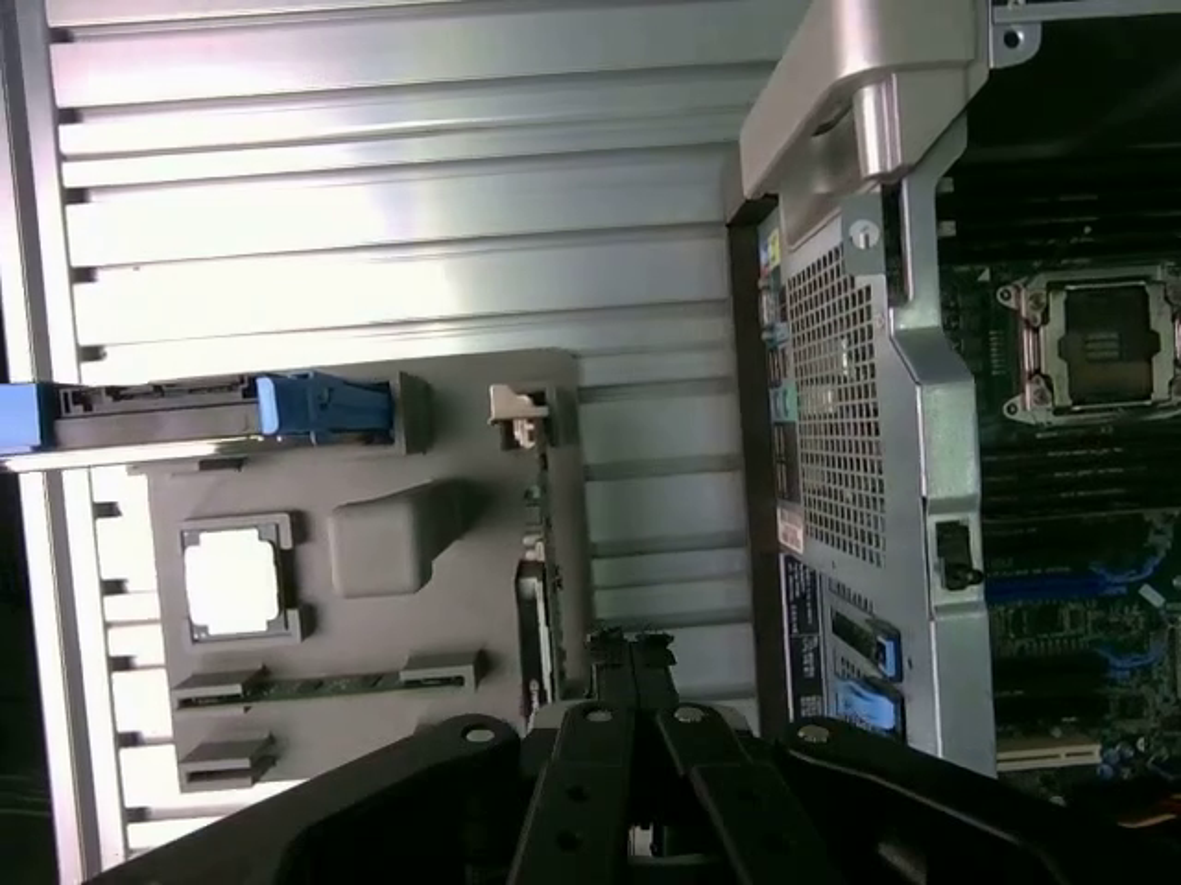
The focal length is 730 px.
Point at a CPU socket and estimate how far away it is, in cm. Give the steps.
Pixel: (1097, 332)
Edges: (1086, 271), (1095, 419)
Size in pixels = sqrt((1095 - 1086)**2 + (419 - 271)**2) = 148 px
Real size ~ 7.2 cm
Distance from the camera = focal length * real size / size in pixels = 730 * 7.2 / 148 = 35.5 cm
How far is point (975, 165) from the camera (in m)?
0.34
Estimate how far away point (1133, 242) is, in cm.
34.9
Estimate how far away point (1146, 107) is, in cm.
29.6
